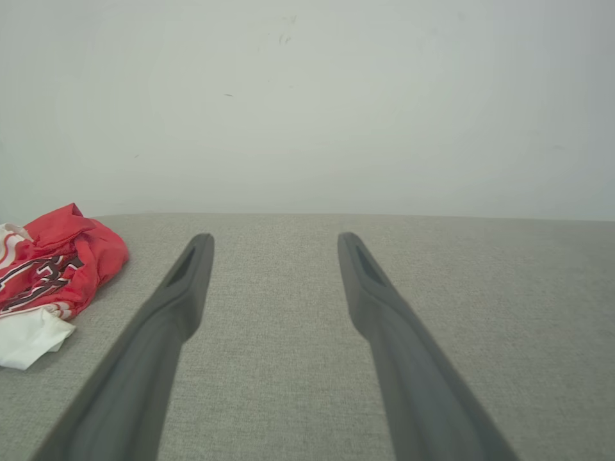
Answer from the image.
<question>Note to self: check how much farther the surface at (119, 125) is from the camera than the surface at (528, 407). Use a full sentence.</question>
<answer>Relative to the camera, the surface at (119, 125) is deeper than the surface at (528, 407) by 37.7 cm.</answer>
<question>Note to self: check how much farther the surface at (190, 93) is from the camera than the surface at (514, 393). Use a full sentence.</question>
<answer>Relative to the camera, the surface at (190, 93) is deeper than the surface at (514, 393) by 34.3 cm.</answer>
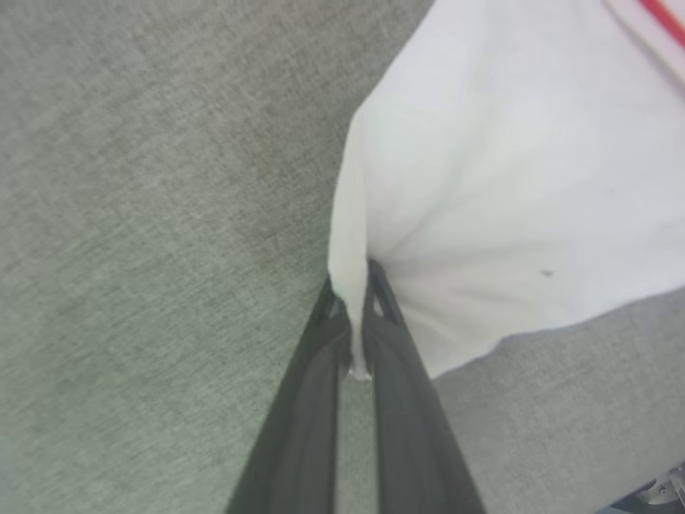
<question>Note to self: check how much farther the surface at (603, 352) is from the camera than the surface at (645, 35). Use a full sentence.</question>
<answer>Relative to the camera, the surface at (603, 352) is deeper than the surface at (645, 35) by 2.2 cm.</answer>
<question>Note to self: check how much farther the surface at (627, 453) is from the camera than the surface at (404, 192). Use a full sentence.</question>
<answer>Relative to the camera, the surface at (627, 453) is deeper than the surface at (404, 192) by 2.6 cm.</answer>
